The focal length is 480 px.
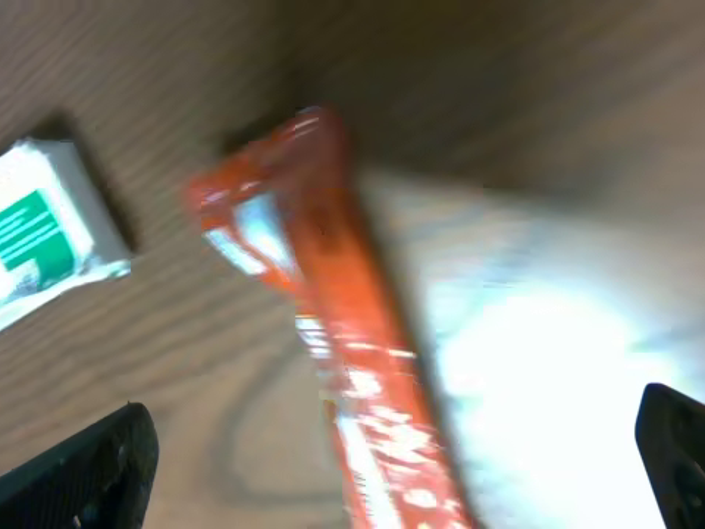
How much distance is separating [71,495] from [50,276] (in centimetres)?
12.2

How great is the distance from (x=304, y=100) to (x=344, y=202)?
41 millimetres

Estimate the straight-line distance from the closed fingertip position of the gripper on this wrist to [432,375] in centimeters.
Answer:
8.0

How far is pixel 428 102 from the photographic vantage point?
148mm

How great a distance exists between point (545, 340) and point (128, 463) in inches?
4.99

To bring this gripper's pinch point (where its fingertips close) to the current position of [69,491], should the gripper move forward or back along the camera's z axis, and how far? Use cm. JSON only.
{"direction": "back", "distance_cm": 2.1}

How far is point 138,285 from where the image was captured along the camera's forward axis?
0.632ft

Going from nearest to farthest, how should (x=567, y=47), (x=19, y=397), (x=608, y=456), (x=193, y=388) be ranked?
(x=567, y=47)
(x=608, y=456)
(x=193, y=388)
(x=19, y=397)

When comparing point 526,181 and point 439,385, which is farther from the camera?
point 439,385

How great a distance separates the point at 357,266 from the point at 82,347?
135 millimetres

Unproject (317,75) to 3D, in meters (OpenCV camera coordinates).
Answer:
(-0.011, -0.061, 0.155)

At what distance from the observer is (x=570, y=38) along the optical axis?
134mm

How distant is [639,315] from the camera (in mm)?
148

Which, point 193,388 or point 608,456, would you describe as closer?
point 608,456

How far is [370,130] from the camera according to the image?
15.5 cm

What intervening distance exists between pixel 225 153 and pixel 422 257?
78mm

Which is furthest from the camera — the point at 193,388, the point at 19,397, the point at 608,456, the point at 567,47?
the point at 19,397

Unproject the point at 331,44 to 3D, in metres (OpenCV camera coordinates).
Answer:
(-0.006, -0.070, 0.151)

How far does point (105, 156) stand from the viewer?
181mm

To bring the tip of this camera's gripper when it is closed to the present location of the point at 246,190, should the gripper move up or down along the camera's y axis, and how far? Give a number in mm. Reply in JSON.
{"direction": "up", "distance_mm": 56}

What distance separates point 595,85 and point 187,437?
203 millimetres

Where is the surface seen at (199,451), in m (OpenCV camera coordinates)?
(-0.065, 0.080, 0.207)

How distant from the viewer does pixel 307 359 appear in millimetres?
183

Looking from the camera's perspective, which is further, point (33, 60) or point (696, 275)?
point (33, 60)

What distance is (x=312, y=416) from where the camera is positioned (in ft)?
0.62

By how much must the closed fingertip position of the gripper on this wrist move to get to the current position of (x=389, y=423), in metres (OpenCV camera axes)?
(0.006, 0.019, 0.065)

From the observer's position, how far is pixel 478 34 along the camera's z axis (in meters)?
0.14
